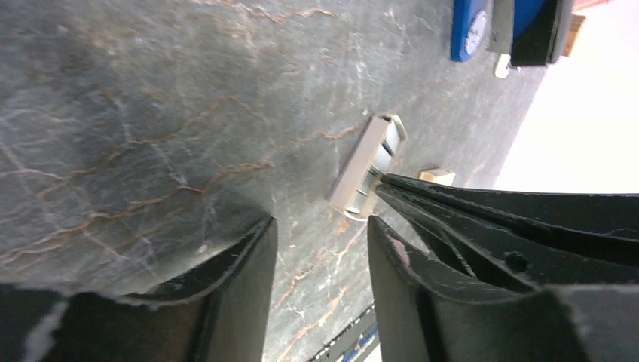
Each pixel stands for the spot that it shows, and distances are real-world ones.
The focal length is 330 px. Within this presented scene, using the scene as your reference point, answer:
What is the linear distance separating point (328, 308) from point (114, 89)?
22.1 cm

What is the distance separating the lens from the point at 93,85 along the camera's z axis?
0.248 ft

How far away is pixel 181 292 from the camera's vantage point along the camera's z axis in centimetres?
6.8

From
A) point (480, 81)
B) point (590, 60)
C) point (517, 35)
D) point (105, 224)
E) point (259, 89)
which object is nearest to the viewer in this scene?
point (105, 224)

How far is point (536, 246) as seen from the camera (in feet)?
0.46

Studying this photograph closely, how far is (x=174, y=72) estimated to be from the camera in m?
0.09

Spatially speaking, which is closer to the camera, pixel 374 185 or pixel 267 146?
pixel 267 146

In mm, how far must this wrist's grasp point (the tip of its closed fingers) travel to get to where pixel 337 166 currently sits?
39

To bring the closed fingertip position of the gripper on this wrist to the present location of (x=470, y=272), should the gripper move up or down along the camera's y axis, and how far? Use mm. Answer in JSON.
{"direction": "down", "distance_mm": 25}

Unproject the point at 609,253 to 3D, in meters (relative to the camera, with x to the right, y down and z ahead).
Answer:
(0.110, 0.028, 0.124)

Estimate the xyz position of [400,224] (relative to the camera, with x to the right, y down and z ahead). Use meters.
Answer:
(0.071, 0.040, 0.307)

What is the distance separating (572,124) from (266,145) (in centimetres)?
73.6

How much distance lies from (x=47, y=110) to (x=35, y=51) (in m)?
0.01

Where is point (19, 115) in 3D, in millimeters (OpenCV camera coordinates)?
(-64, -14, 68)

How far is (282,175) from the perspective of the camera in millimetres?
144

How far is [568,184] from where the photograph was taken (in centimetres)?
66.7

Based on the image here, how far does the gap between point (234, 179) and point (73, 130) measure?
54mm

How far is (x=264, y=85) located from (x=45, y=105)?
62 mm

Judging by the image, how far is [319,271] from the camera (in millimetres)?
213

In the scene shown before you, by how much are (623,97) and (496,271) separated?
2.210 ft

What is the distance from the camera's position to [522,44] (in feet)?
0.64

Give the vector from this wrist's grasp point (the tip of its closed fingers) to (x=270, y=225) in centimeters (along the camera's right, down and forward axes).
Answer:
(-2.0, -0.1, -1.6)

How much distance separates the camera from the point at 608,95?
0.60 meters

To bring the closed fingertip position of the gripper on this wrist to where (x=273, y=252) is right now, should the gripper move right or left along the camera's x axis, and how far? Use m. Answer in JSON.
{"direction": "left", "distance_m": 0.020}

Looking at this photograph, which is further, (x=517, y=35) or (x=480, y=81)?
(x=480, y=81)

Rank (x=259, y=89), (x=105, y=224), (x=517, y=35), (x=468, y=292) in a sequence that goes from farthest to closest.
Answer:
(x=517, y=35), (x=259, y=89), (x=105, y=224), (x=468, y=292)
